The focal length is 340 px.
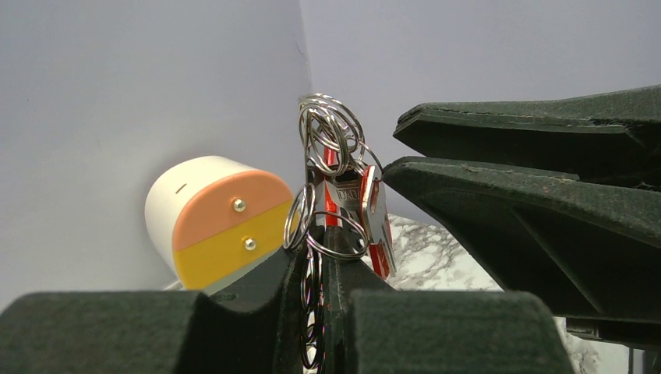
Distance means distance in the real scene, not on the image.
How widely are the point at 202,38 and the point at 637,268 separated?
71.7 cm

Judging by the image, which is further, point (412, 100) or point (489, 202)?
point (412, 100)

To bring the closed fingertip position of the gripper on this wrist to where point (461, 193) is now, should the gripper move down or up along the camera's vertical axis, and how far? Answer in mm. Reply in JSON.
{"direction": "up", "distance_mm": 18}

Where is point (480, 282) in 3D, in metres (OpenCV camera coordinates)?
(0.269, 0.167, 0.614)

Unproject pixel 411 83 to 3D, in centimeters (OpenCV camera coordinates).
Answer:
(17.2, -23.7, 74.0)

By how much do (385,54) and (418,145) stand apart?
2.322ft

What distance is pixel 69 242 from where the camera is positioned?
21.57 inches

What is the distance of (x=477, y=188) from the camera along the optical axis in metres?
0.09

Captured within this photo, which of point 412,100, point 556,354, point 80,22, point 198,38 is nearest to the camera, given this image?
point 556,354

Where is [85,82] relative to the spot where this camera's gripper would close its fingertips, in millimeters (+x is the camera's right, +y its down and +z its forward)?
(-373, -185, 363)

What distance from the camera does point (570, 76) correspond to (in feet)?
1.85

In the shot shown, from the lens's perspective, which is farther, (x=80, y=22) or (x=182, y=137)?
(x=182, y=137)

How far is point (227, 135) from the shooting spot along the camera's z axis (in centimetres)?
73.8

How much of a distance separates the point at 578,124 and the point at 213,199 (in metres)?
0.49

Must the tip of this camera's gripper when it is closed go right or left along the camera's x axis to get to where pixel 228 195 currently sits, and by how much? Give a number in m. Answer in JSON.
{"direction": "left", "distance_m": 0.156}

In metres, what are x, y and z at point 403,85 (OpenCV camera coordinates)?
(0.156, -0.237, 0.754)

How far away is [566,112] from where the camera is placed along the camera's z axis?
0.298ft

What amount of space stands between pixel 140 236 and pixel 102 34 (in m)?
0.35

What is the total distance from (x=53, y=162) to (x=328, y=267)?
59.2 cm

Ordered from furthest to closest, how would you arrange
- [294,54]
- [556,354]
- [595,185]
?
[294,54] > [595,185] > [556,354]

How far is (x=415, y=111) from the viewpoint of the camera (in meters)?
0.10

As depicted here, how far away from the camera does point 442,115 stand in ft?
0.32

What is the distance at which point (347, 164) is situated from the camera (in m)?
0.12

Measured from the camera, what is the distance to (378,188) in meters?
0.13

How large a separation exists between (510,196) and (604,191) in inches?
0.81

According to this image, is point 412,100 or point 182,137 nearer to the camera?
point 182,137

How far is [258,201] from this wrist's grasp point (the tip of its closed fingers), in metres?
0.43
